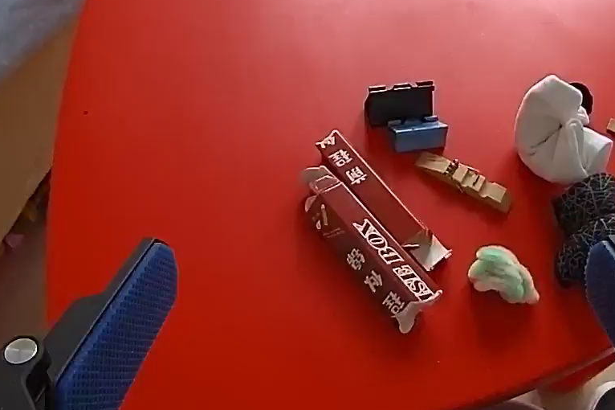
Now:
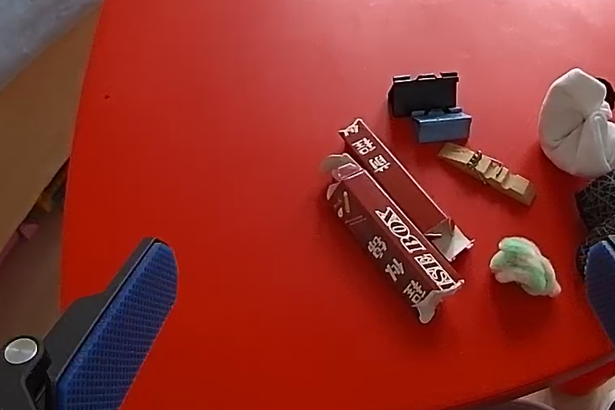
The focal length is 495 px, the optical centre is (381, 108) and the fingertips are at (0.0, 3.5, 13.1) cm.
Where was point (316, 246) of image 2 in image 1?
[296, 259]
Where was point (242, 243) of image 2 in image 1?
[223, 257]
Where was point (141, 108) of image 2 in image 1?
[120, 124]
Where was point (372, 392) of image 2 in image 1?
[356, 402]
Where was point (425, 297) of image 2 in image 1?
[404, 308]
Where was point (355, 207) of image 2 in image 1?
[333, 220]
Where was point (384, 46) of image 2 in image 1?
[360, 55]
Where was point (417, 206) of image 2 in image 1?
[394, 217]
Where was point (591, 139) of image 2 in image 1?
[567, 146]
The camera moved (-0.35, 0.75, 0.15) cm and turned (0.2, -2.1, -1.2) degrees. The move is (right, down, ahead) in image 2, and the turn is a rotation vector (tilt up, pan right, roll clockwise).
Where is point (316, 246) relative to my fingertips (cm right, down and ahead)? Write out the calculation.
In image 1: (296, 259)
Lens distortion: too large to triangulate
Depth: about 23.6 cm
Right of the camera: about -3.2 cm
Down from the camera: about 6.8 cm
Offset = (right, down, depth) - fingertips = (-3.2, 6.8, 23.6) - (0.0, 3.5, 13.1) = (-3.2, 3.3, 10.5) cm
Between the fingers? no
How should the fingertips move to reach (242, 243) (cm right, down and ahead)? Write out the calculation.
In image 1: (223, 257)
Lens distortion: too large to triangulate
Depth: about 23.2 cm
Right of the camera: about -6.9 cm
Down from the camera: about 6.7 cm
Offset = (right, down, depth) - fingertips = (-6.9, 6.7, 23.2) - (0.0, 3.5, 13.1) = (-6.9, 3.2, 10.1) cm
Between the fingers? no
